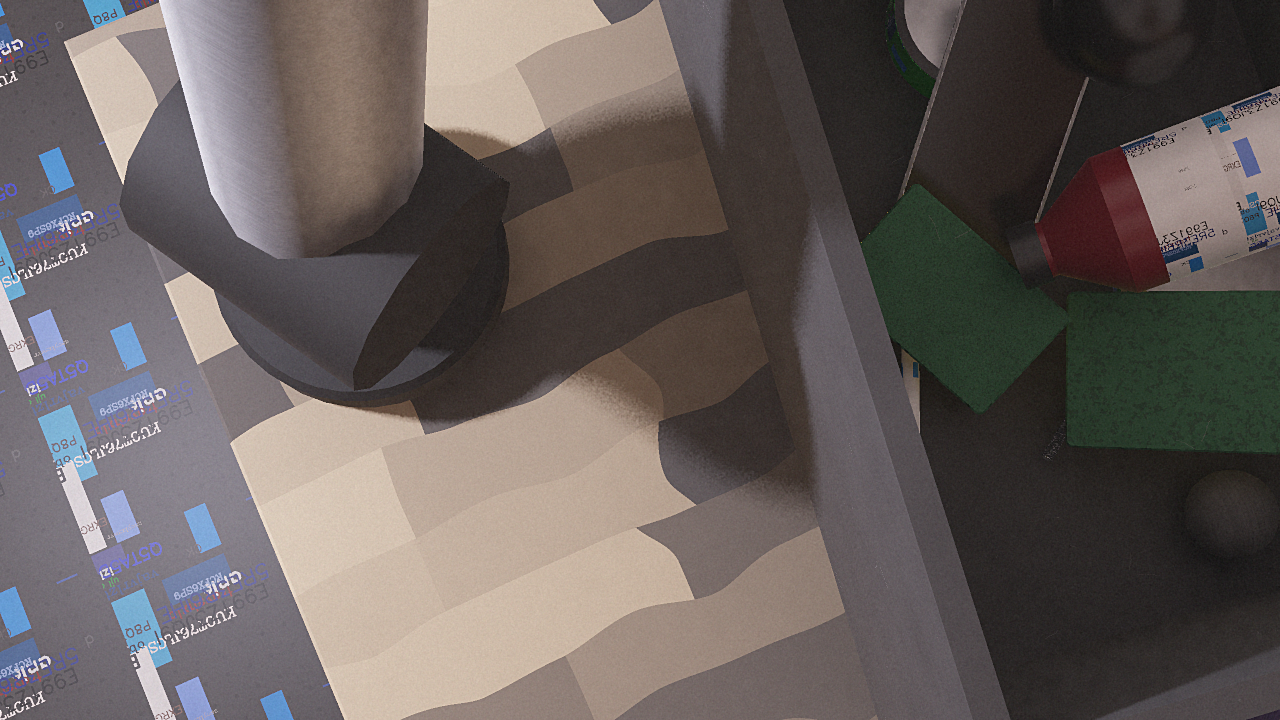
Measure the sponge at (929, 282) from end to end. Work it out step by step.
Real size: about 9.7 cm
Endpoints: (871, 231), (1026, 367)
Apparent size = sqrt((1026 - 871)^2 + (367 - 231)^2) = 206 px
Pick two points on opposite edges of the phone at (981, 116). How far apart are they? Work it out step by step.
Real size: about 7.0 cm
Endpoints: (929, 99), (1065, 144)
Apparent size = sqrt((1065 - 929)^2 + (144 - 99)^2) = 143 px
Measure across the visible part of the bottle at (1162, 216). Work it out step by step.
Real size: about 6.4 cm
Endpoints: (1134, 140), (1185, 276)
Apparent size = sqrt((1185 - 1134)^2 + (276 - 140)^2) = 145 px
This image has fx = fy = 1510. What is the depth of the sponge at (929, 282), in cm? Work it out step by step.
Depth = focal length * real size / apparent size = 1510 * 9.7 / 206 = 71.1 cm
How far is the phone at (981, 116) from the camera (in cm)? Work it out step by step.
Depth = focal length * real size / apparent size = 1510 * 7.0 / 143 = 73.9 cm
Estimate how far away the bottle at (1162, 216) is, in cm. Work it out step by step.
Depth = focal length * real size / apparent size = 1510 * 6.4 / 145 = 66.6 cm
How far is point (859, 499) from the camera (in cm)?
61.5
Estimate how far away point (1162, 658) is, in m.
0.62
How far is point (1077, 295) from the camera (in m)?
0.72
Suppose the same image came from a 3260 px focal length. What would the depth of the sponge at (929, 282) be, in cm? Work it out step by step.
Depth = focal length * real size / apparent size = 3260 * 9.7 / 206 = 153.5 cm
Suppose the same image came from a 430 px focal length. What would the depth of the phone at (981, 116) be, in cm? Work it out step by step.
Depth = focal length * real size / apparent size = 430 * 7.0 / 143 = 21.0 cm
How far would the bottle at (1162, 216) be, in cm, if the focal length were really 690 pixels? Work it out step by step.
Depth = focal length * real size / apparent size = 690 * 6.4 / 145 = 30.5 cm
